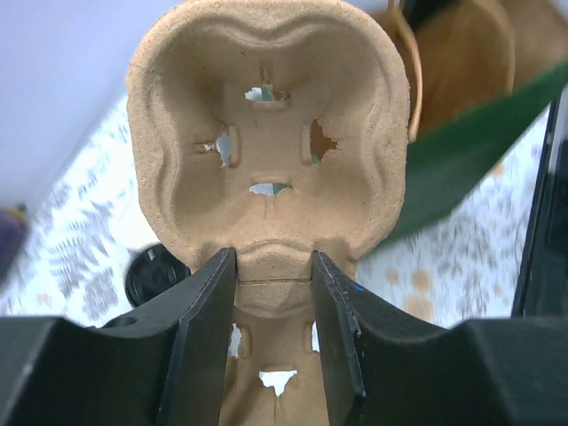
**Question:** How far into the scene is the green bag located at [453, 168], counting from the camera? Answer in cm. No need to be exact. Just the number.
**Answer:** 29

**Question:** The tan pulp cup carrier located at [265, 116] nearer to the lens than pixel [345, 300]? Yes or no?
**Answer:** no

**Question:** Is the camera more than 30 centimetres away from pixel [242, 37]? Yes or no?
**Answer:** no

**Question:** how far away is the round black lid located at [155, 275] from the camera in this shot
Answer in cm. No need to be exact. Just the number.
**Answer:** 39

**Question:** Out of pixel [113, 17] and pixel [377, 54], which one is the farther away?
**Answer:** pixel [113, 17]

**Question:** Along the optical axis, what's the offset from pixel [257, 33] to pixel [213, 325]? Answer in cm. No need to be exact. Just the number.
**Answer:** -3

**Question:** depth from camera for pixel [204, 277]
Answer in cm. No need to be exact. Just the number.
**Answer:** 11

